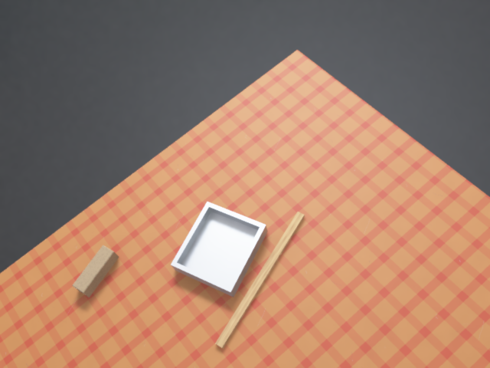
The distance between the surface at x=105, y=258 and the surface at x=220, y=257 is 5 in.
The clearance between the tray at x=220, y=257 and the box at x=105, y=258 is 3 in.
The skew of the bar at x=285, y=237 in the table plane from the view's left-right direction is 57 deg.
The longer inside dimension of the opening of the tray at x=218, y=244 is 3 in.
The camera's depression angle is 59 deg.
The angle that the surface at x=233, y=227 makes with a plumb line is 90 deg.
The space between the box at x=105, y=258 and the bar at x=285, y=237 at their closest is 6 in.
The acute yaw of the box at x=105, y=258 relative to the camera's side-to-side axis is 57 deg.
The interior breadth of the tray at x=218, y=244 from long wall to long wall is 3 in.
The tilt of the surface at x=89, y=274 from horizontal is 1 deg.
